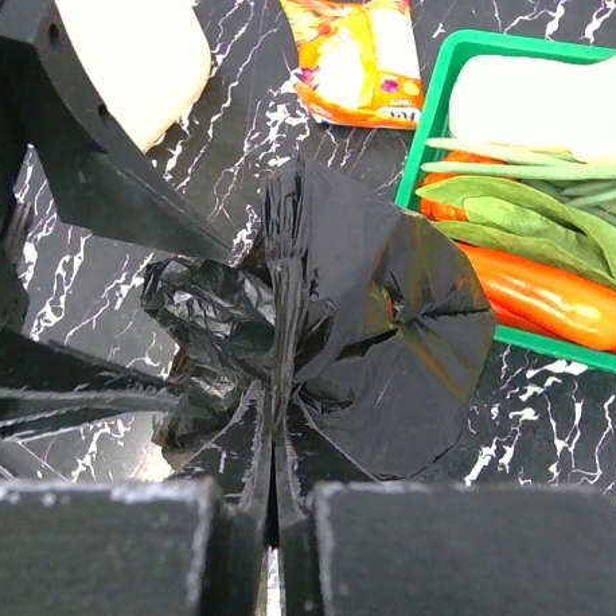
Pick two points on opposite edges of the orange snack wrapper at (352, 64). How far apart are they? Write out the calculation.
Physical size ≈ 11.5 cm
Edge pixels: (299, 64), (417, 64)
Size in the image = 417 - 299 = 118 px
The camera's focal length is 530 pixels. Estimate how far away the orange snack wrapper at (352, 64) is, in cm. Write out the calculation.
Depth = focal length * physical size / size in the image = 530 * 11.5 / 118 = 51.7 cm
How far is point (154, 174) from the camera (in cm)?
20.6
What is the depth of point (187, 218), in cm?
21.7
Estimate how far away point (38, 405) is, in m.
0.171
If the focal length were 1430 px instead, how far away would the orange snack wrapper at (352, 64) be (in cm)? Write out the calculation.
Depth = focal length * physical size / size in the image = 1430 * 11.5 / 118 = 139.4 cm
